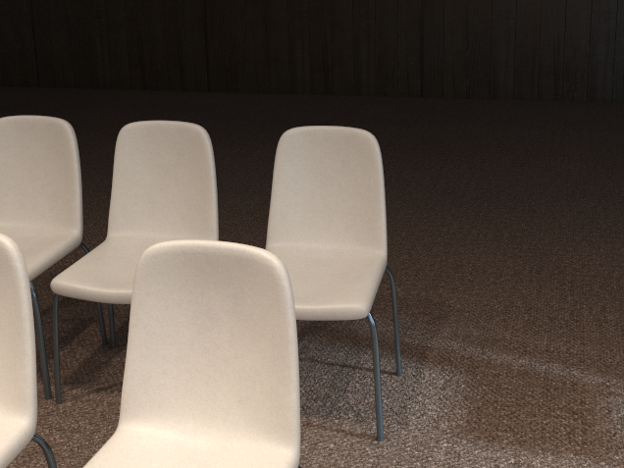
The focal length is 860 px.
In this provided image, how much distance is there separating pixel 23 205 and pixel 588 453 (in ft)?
7.27

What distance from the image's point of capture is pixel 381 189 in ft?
9.69

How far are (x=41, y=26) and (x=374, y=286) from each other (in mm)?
7111

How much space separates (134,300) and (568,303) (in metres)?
2.27

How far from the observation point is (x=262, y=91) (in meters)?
8.38

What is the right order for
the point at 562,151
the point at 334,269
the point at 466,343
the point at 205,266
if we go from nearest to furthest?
the point at 205,266
the point at 334,269
the point at 466,343
the point at 562,151

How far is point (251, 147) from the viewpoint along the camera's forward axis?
20.8 ft

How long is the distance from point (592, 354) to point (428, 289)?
82cm

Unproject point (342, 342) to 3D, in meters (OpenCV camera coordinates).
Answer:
(0.12, 0.42, 3.42)

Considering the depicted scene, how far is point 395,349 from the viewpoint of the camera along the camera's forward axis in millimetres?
3125

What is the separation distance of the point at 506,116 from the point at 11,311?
225 inches

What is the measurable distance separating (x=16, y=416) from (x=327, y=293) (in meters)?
1.01

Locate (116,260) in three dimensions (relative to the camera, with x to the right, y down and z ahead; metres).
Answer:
(-0.68, 0.09, 3.05)

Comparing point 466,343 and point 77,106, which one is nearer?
point 466,343

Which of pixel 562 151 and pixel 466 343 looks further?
pixel 562 151

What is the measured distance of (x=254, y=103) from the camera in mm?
7921

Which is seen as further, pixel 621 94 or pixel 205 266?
pixel 621 94

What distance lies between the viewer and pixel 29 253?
3.11 m

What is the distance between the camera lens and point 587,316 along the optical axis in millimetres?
3569

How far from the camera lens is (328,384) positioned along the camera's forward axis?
3.13 meters

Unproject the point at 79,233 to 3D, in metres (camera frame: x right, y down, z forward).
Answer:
(-0.87, -0.01, 3.27)

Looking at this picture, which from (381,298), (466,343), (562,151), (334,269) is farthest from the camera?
(562,151)

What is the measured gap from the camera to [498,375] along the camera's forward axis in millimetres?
3147
